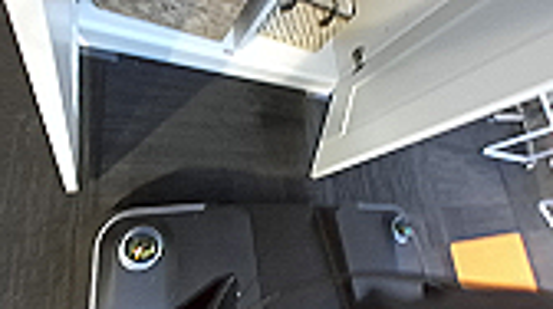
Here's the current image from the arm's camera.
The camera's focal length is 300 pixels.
<question>Relative to the camera, is point 60,274 nearer than point 416,41? Yes or no?</question>
<answer>yes</answer>
<question>Is point 498,189 or point 189,159 the nearer one?</question>
<answer>point 189,159</answer>
<question>Point 172,129 and point 14,238: which is further from the camera?</question>
<answer>point 172,129</answer>
